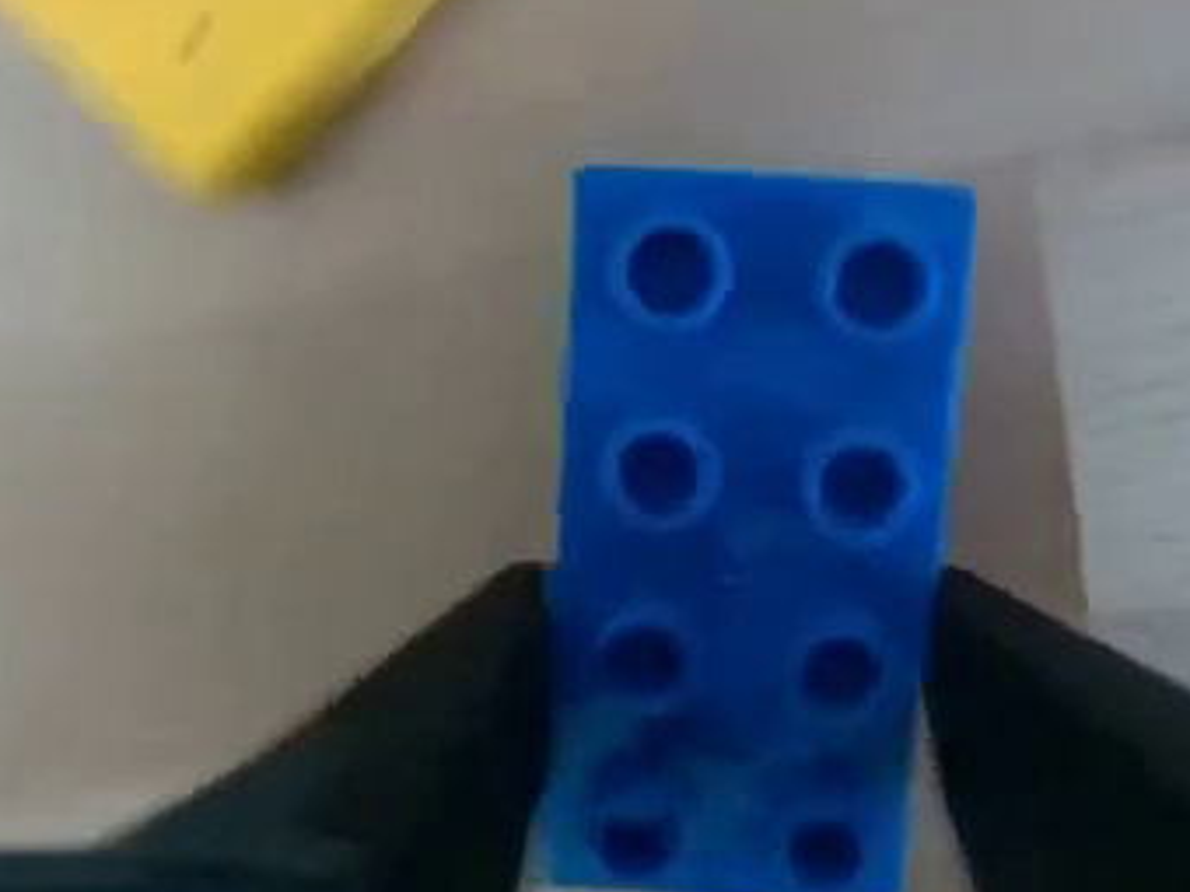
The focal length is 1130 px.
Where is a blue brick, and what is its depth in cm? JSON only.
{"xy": [768, 288], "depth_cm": 8.4}
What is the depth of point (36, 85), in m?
0.105
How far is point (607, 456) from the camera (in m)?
0.086
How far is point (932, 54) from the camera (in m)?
0.099
